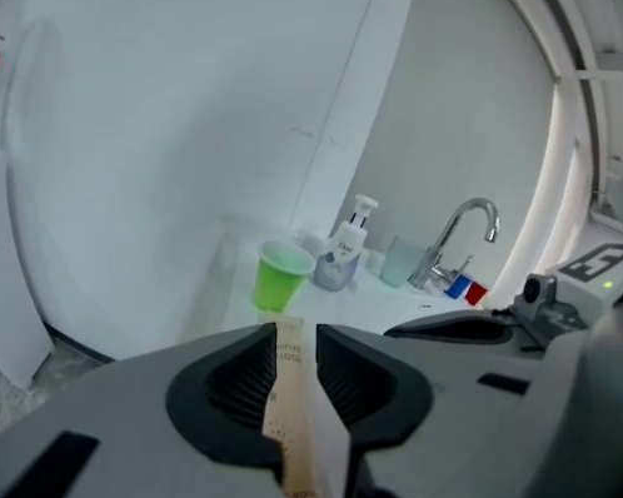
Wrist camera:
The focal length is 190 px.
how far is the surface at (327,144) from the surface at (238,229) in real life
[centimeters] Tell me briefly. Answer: Going straight from the surface at (238,229) to the surface at (327,144) covers 25.0 cm.
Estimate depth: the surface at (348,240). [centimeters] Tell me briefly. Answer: Looking through the camera, the surface at (348,240) is about 29.4 cm away.
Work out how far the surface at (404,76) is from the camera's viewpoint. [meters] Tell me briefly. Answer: Along the camera's viewing axis, the surface at (404,76) is 0.427 m out.
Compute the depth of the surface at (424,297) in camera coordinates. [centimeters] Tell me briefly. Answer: Measured from the camera, the surface at (424,297) is 46.0 cm away.
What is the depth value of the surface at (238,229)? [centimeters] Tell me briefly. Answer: The surface at (238,229) appears at a camera distance of 37.2 cm.
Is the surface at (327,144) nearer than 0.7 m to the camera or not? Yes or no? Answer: Yes
